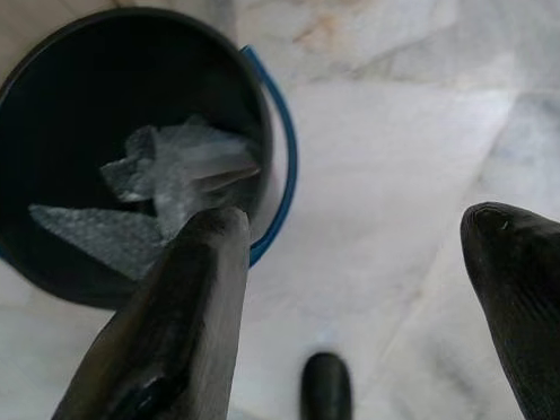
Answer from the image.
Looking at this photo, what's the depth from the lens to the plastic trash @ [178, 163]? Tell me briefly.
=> 60.9 cm.
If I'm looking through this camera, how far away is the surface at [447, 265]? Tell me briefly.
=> Close to 62.8 cm.
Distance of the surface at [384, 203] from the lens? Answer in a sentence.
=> That's 65.2 cm.
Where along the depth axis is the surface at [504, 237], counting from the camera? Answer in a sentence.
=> That's 8.0 cm.
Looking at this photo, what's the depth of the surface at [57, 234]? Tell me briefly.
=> Depth: 47.1 cm.
